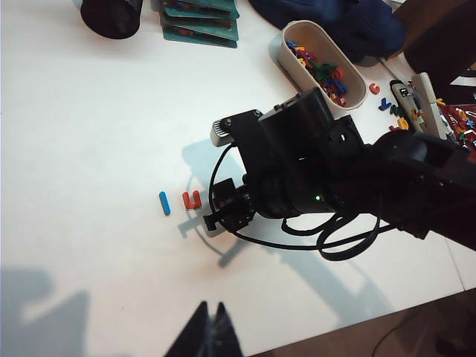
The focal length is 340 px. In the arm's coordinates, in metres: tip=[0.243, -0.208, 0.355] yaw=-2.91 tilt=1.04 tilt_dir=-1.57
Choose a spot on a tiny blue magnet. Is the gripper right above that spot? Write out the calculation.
Tiny blue magnet: at (162, 196)
Going straight down, the gripper lands at: (120, 346)
Error right in the image ≈ 0.018 m
Error up in the image ≈ 0.173 m
Image right, in the arm's axes = (cos(yaw), sin(yaw)) = (cos(-2.91), sin(-2.91)) = (-0.973, -0.230)
Image up, in the arm's axes = (-sin(yaw), cos(yaw)) = (0.230, -0.973)
Move = error right * image right + error up * image up = 0.018 * (-0.973, -0.230) + 0.173 * (0.230, -0.973) = (0.022, -0.172) m
Target = tip + move = (0.243, -0.208) + (0.022, -0.172) = (0.265, -0.380) m
Distance to move = sqrt(0.022^2 + (-0.172)^2) = 0.173 m
Lined up (within 0.02 m)? 0.173 >= 0.02, so no
